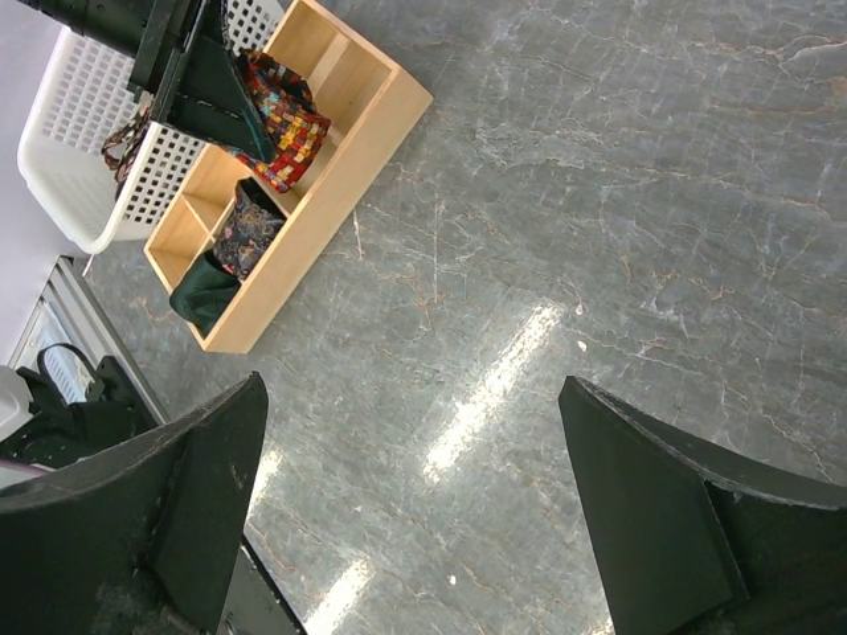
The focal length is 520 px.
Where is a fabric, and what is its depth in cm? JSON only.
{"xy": [254, 224], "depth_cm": 45.3}
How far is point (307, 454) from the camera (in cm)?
48.0
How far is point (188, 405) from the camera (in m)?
0.575
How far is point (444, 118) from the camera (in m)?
0.442
